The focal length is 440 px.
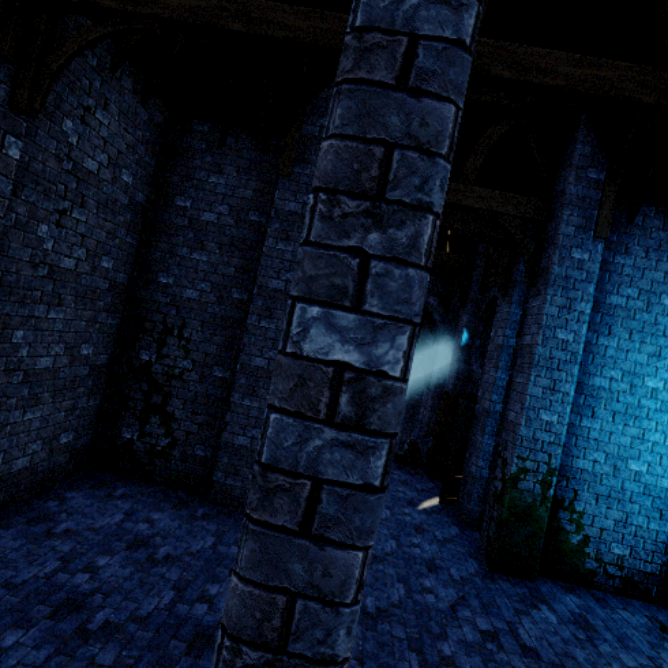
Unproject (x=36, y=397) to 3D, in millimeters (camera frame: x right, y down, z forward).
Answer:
(-4505, 958, 6630)

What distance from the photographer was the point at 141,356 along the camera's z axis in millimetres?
8559

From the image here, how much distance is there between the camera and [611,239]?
8.11 m

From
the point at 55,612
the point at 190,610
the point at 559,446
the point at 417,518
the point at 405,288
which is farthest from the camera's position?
the point at 417,518

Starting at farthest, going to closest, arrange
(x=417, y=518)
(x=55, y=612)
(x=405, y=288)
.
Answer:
1. (x=417, y=518)
2. (x=55, y=612)
3. (x=405, y=288)

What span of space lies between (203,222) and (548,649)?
884cm

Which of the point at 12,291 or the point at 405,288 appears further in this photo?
the point at 12,291

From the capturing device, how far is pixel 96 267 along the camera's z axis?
24.2 ft

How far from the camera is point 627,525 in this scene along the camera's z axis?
26.2 feet

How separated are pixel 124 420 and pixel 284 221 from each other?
495cm

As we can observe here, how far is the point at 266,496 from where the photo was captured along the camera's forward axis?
156 centimetres

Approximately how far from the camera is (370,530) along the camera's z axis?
61.5 inches

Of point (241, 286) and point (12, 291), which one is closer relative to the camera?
point (12, 291)

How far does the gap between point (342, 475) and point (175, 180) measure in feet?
27.9

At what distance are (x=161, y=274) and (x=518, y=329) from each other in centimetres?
767

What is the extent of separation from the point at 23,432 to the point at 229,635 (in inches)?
258

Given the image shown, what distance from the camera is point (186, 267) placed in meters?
8.55

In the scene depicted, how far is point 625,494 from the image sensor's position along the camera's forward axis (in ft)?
26.2

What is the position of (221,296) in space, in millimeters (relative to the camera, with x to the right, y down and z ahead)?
(-2188, -732, 8499)

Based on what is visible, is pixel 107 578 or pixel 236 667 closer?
pixel 236 667

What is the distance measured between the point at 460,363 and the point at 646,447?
5978mm

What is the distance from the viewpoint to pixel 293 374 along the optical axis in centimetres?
156

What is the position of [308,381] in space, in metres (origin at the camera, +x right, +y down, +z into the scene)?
(-0.09, 0.17, 1.55)
